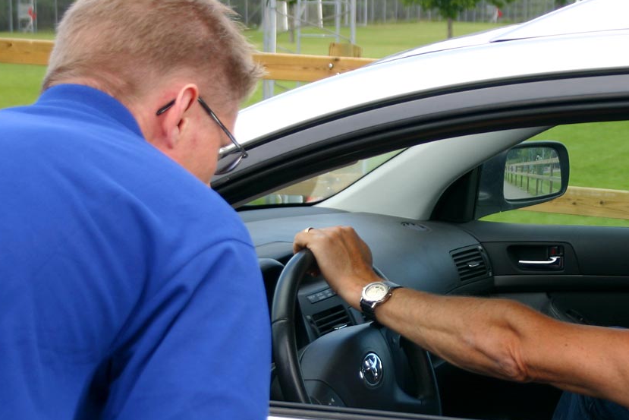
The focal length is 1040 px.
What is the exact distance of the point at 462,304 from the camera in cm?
206

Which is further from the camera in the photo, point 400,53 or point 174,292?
point 400,53

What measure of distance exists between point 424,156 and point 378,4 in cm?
5156

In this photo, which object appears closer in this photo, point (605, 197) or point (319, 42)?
point (605, 197)

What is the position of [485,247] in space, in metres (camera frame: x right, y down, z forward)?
(0.57, 0.13, 3.47)

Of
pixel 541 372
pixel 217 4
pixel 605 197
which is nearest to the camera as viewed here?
pixel 217 4

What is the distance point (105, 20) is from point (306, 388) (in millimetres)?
919

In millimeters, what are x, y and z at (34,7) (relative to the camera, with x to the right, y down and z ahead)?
(-9960, -7218, 38284)

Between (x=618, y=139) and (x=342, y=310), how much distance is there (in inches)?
360

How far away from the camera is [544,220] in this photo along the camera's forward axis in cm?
615

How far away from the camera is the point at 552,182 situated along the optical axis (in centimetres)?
365

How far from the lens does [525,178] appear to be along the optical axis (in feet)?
11.8

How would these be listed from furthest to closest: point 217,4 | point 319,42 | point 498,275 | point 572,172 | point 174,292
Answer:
1. point 319,42
2. point 572,172
3. point 498,275
4. point 217,4
5. point 174,292

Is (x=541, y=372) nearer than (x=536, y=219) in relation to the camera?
Yes

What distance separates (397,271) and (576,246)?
0.96 m

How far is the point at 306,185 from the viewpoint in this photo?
3.95 meters

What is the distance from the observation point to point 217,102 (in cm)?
150

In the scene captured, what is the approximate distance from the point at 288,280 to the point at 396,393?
0.40 metres

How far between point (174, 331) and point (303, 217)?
190 centimetres

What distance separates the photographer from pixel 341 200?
333 cm

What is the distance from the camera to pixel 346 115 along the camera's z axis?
1734 mm

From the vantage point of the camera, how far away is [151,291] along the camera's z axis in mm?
1126

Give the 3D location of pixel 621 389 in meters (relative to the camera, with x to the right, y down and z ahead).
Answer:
(0.52, 0.30, 1.72)
